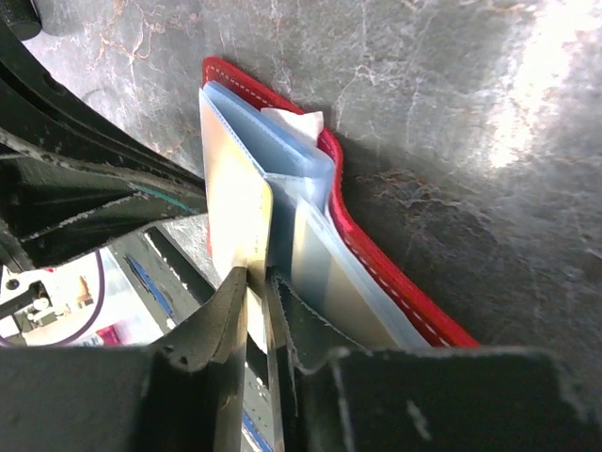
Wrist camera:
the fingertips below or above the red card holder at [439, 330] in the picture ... above
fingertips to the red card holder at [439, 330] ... 2.9 in
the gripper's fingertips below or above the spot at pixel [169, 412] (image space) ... above
